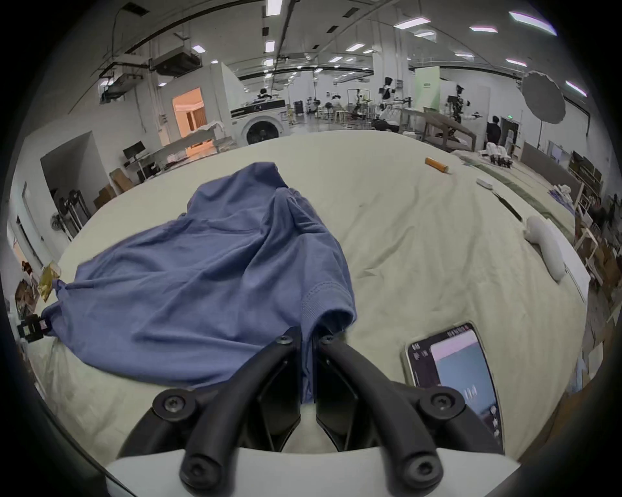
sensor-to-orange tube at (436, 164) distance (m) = 0.389
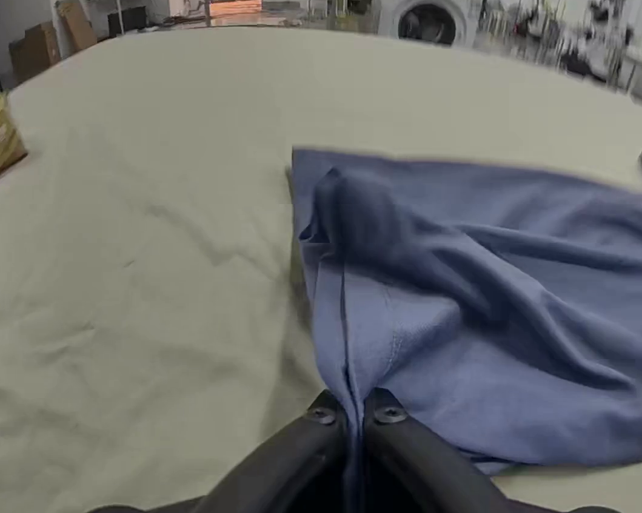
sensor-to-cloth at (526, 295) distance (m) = 0.140
